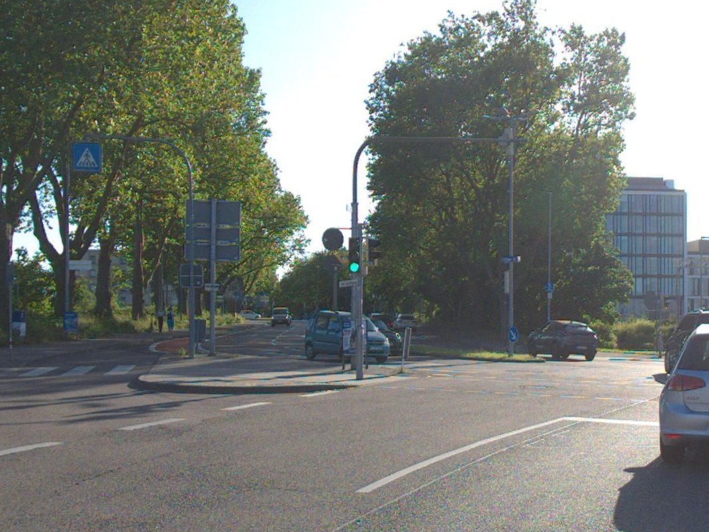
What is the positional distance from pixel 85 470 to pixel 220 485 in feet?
5.89

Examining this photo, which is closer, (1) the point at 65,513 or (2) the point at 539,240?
(1) the point at 65,513

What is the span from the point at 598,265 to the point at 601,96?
36.4 feet

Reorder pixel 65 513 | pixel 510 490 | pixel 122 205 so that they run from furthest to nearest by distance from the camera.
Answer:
1. pixel 122 205
2. pixel 510 490
3. pixel 65 513

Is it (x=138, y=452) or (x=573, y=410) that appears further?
(x=573, y=410)

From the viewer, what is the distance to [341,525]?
757 cm

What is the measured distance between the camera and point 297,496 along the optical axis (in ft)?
29.0

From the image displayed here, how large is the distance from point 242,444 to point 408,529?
518cm

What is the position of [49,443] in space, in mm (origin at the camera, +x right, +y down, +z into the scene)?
(-3514, 1959, 12649)

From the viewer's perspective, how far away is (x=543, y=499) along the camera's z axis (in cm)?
858

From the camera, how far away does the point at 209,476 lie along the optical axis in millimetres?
9868

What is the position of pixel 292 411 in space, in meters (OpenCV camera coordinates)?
(-0.95, 2.14, 16.62)

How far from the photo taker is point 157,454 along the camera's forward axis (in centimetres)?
1153

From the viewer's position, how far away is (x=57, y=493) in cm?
926

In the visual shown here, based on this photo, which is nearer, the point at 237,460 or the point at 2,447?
the point at 237,460

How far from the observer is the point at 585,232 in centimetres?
6822

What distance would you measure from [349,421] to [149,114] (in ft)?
132

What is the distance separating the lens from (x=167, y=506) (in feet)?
27.6

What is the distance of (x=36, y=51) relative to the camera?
125 feet

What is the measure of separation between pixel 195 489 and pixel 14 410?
8679mm

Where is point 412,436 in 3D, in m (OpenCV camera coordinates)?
(0.72, 1.99, 13.07)

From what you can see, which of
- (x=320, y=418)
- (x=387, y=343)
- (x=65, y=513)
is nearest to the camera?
(x=65, y=513)

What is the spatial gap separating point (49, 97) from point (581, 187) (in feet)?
132
